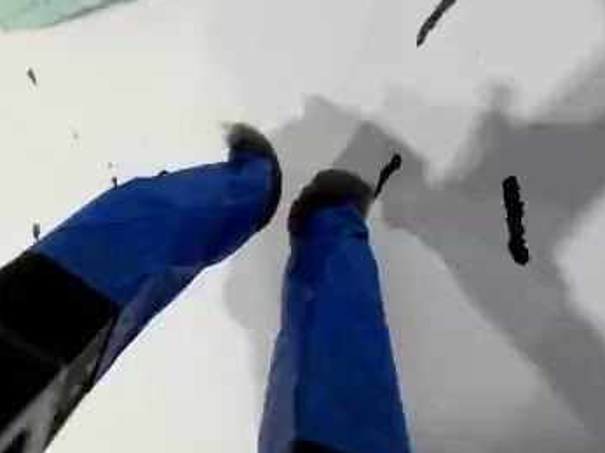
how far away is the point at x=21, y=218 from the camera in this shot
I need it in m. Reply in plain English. The point at x=21, y=218 is at a depth of 0.200 m.
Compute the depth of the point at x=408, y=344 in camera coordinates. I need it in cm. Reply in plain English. The point at x=408, y=344 has a depth from the camera of 16.5 cm.
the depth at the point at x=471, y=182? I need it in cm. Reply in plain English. The point at x=471, y=182 sits 15.2 cm from the camera.
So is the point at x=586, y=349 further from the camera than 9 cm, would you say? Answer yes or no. yes
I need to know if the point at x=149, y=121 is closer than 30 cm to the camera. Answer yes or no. yes
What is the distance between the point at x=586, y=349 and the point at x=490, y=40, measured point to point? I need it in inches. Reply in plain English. The actual distance between the point at x=586, y=349 and the point at x=490, y=40 is close to 2.2 in.
